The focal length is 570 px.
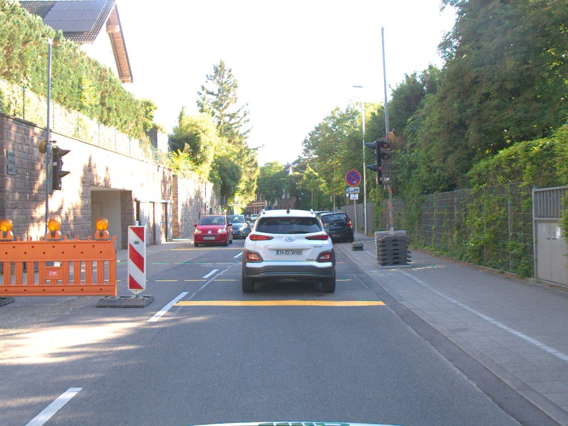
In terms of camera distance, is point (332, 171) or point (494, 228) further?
point (332, 171)

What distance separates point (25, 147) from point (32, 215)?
1.79 m

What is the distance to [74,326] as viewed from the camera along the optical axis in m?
7.98

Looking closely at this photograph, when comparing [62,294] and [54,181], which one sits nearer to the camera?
[62,294]

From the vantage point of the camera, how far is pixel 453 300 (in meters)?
9.48

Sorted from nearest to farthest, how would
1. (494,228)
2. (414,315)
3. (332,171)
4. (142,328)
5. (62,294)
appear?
1. (142,328)
2. (414,315)
3. (62,294)
4. (494,228)
5. (332,171)

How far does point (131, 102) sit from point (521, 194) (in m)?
21.3

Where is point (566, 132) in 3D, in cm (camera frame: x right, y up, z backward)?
(476, 129, -973)

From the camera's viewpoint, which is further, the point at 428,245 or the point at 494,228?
the point at 428,245

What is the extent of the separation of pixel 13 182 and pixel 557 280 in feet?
41.9

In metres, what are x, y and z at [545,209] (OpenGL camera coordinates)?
(4.86, 0.05, -10.72)

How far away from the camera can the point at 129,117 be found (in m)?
28.0

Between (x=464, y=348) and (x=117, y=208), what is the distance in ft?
69.6

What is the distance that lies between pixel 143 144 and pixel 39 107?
1430cm

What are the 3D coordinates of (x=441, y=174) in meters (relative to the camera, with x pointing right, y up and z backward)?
(5.40, 1.27, -19.73)

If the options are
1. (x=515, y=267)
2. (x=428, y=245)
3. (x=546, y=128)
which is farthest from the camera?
(x=428, y=245)

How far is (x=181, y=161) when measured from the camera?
119ft

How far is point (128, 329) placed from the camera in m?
7.58

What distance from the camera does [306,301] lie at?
32.5 ft

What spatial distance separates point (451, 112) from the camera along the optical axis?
15.8m

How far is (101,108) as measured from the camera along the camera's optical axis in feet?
79.9

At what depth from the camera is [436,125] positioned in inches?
660

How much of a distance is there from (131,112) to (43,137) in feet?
39.6
